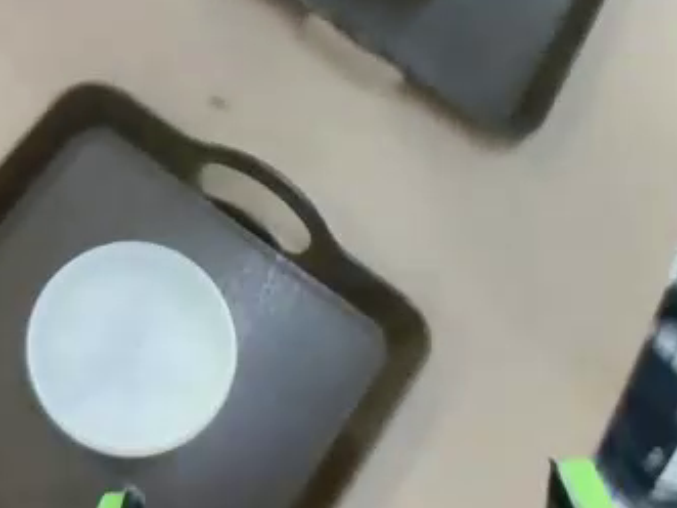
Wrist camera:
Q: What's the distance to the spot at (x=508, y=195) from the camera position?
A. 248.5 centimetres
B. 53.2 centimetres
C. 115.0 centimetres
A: B
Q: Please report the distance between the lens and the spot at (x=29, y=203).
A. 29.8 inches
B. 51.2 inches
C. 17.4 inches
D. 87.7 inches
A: C
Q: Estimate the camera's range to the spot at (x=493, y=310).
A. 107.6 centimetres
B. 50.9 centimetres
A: B
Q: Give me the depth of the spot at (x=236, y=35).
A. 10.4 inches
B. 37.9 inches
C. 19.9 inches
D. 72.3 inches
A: C
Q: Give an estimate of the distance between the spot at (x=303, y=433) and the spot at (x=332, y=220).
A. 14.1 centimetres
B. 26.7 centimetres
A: A
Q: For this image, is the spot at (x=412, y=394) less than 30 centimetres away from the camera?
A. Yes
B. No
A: B
